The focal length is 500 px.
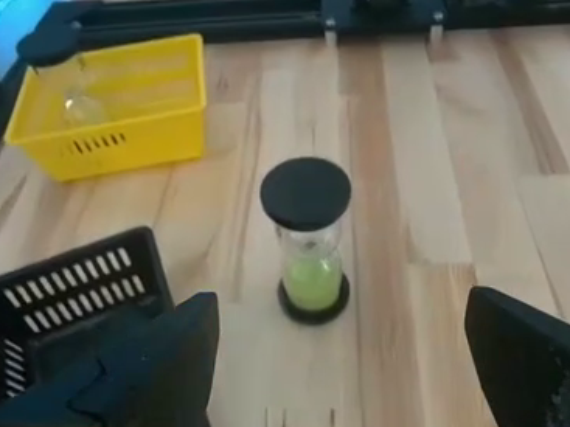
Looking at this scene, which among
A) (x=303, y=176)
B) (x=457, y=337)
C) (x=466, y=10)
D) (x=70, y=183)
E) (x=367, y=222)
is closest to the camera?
(x=303, y=176)

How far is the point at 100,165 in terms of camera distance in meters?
0.414

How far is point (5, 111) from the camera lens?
0.485 meters

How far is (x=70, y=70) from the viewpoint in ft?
1.288

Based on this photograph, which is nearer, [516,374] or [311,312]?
[516,374]

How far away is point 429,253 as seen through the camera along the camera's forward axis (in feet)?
1.111

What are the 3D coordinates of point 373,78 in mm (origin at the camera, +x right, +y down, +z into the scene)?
(84, -128, 476)

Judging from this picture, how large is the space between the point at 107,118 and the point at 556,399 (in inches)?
16.48

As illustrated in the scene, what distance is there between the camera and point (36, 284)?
306 millimetres

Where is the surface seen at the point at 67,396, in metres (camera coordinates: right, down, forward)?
(-0.027, 0.022, 0.062)

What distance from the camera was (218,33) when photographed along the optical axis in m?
0.543

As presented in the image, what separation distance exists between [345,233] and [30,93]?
0.928 feet

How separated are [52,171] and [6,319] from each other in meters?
0.144

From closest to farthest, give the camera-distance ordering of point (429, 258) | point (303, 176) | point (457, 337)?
1. point (303, 176)
2. point (457, 337)
3. point (429, 258)

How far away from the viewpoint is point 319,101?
462mm

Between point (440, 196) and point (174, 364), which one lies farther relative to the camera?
point (440, 196)

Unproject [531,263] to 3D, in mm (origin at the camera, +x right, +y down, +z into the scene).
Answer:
(163, 33, 324)

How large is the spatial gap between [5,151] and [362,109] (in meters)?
0.326

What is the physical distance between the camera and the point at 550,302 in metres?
0.304

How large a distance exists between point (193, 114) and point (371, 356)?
220 mm

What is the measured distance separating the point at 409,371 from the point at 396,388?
0.013 m

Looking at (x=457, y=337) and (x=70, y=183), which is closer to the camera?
(x=457, y=337)

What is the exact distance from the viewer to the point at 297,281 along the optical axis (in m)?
0.289
